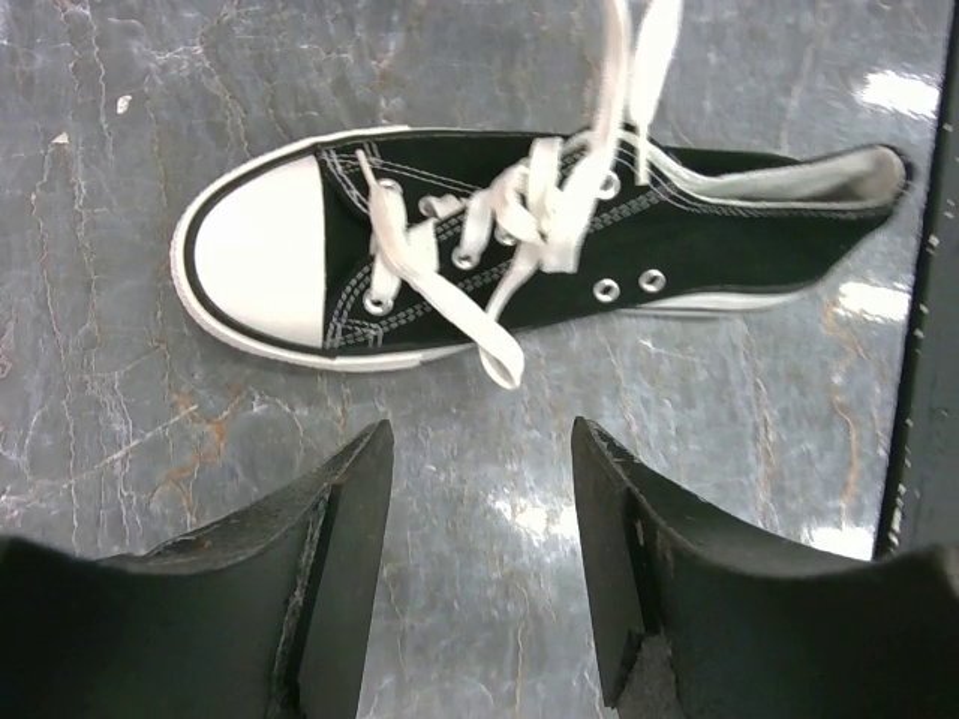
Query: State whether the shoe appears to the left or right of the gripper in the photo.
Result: Left.
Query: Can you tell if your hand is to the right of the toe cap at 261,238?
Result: Yes.
